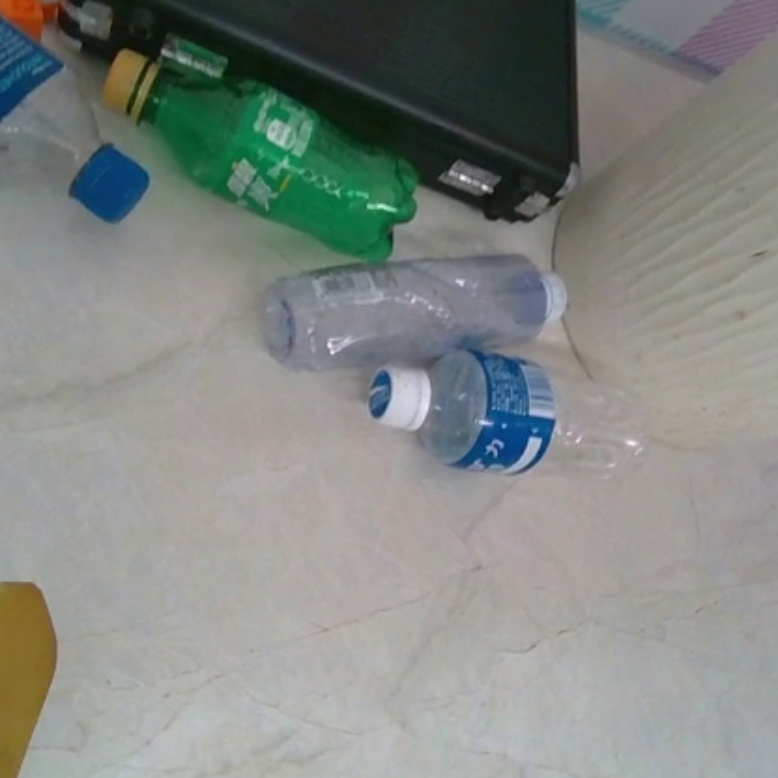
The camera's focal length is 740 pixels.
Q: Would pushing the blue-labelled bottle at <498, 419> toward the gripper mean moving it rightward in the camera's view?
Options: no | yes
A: no
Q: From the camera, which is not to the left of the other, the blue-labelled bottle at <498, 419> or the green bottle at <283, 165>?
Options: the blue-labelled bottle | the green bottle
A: the blue-labelled bottle
